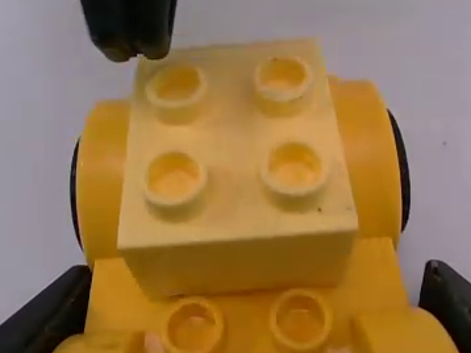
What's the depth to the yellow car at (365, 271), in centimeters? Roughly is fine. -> 9 centimeters
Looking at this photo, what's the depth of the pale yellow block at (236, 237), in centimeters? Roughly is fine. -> 7 centimeters
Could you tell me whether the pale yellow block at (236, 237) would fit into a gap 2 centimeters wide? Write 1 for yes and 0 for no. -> 0
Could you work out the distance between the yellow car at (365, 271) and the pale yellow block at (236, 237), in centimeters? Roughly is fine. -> 3 centimeters
